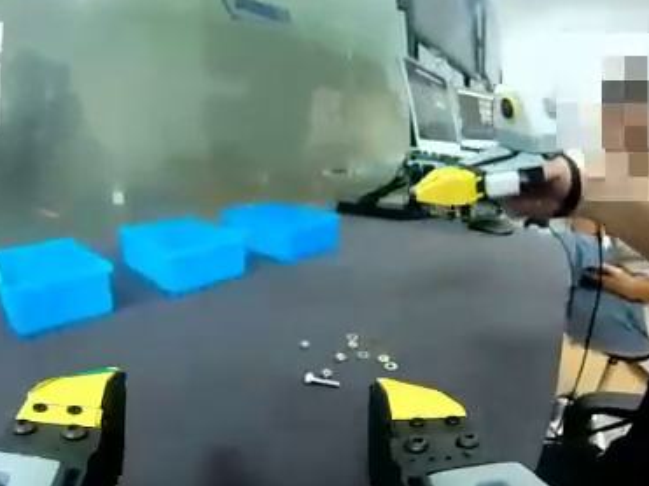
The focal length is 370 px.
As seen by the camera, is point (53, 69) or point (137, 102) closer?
point (53, 69)

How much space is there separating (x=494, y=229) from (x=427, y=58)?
600mm

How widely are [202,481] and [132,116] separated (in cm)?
65.6

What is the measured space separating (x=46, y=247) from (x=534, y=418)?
1.753 feet

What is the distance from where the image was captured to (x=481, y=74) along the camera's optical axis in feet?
3.808

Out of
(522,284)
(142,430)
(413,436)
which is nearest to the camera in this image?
(413,436)

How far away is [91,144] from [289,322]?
504 millimetres

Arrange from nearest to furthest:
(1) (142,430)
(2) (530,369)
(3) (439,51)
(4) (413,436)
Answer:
(4) (413,436) < (1) (142,430) < (2) (530,369) < (3) (439,51)

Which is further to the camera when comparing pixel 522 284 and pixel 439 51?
pixel 439 51

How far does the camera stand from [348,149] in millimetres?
1171

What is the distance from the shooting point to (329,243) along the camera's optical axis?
588 mm

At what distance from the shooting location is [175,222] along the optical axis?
0.525m

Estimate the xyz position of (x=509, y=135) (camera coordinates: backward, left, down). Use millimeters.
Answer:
(-338, -195, -105)

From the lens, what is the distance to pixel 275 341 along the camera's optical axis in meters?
0.309

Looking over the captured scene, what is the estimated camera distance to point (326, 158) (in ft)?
3.578

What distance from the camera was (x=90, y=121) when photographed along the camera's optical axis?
542 mm

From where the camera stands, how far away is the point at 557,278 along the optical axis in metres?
0.461

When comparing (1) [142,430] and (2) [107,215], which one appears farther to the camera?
(2) [107,215]

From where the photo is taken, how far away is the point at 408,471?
68 mm

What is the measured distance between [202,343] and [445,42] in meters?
0.921

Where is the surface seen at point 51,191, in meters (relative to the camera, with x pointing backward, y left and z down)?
(-0.512, 0.467, -0.087)

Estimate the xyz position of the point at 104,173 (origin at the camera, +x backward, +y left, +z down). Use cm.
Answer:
(-58.7, 40.1, -12.7)

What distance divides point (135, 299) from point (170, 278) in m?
0.047
